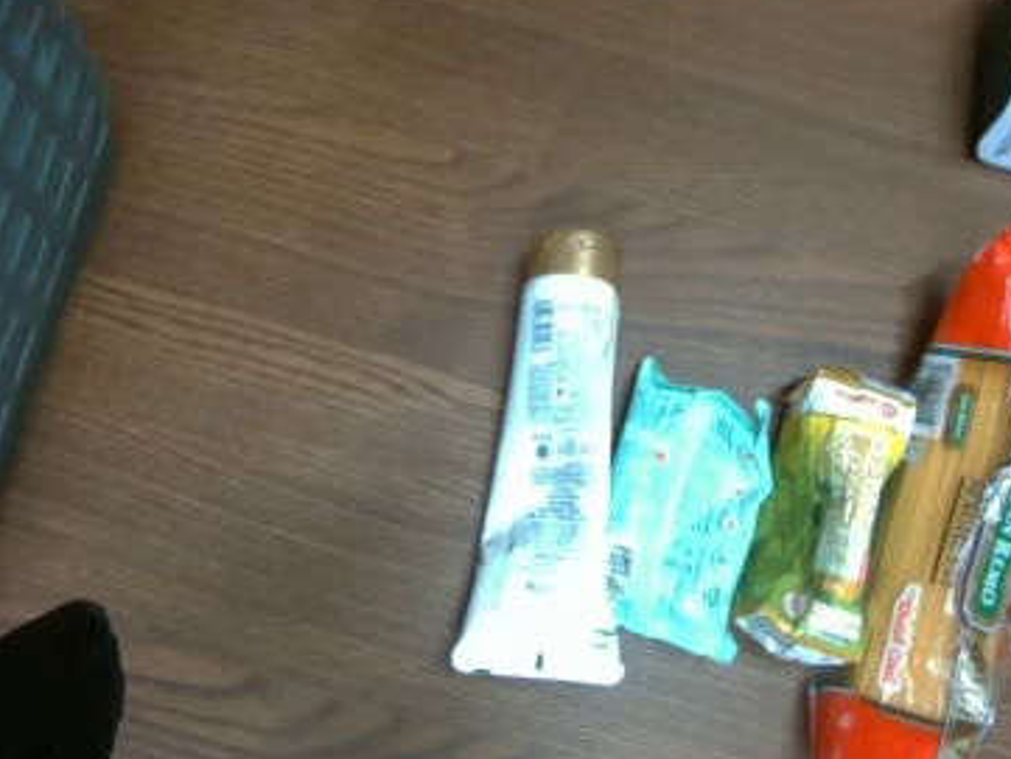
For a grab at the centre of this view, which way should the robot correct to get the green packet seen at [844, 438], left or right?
right
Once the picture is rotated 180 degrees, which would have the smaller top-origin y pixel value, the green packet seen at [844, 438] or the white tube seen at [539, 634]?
the white tube
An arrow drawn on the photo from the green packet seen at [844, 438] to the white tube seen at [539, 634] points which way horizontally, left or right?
left
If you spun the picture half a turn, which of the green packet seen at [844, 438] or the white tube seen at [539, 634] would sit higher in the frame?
the white tube
